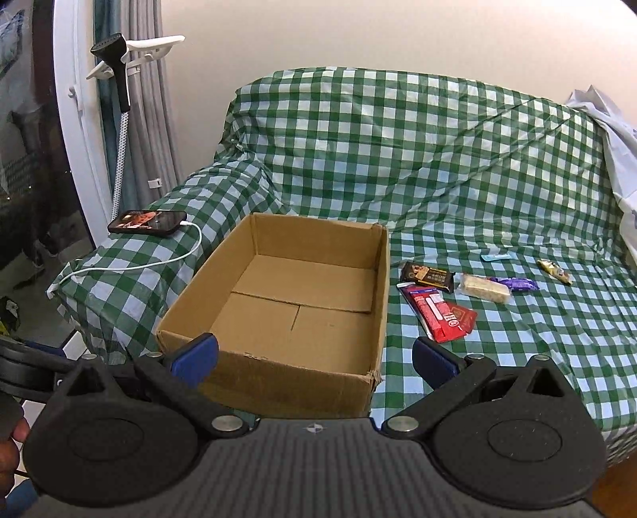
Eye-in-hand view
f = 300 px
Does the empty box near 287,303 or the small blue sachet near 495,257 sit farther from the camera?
The small blue sachet
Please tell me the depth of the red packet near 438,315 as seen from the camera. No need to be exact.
501 millimeters
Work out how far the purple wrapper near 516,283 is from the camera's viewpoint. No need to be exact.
553 millimeters
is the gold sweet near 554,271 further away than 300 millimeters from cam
Yes
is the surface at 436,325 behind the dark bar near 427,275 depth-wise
No
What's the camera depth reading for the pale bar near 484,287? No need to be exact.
547 millimeters
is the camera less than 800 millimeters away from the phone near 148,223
Yes
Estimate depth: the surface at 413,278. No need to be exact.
597 millimeters
